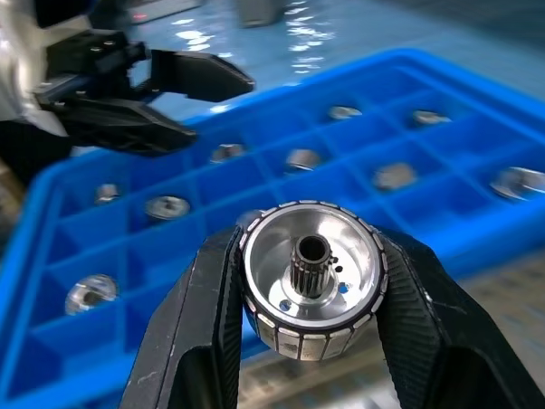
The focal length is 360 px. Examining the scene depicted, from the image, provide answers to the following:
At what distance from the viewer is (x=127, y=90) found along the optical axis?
0.194 m

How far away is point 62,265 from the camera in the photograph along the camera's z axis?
226 millimetres

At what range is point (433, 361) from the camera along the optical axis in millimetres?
61

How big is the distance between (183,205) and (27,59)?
127mm

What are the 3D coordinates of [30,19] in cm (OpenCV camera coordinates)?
(-11.3, -8.7, 16.2)

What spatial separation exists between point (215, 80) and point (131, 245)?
11.6 centimetres

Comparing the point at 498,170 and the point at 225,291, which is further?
the point at 498,170

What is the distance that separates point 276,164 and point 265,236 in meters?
0.198

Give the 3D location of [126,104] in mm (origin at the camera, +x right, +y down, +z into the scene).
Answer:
(-66, -45, 158)

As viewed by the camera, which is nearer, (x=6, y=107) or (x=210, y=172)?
(x=6, y=107)

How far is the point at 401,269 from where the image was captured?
75 millimetres

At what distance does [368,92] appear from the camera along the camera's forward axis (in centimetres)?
32.7

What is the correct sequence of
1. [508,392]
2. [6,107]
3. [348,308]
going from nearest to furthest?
[508,392] < [348,308] < [6,107]

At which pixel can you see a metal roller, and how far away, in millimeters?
(314, 277), 77 millimeters

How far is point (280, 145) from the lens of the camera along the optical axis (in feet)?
0.917

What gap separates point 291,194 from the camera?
0.819 ft

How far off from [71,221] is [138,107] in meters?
0.142

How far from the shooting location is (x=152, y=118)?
15.4 cm
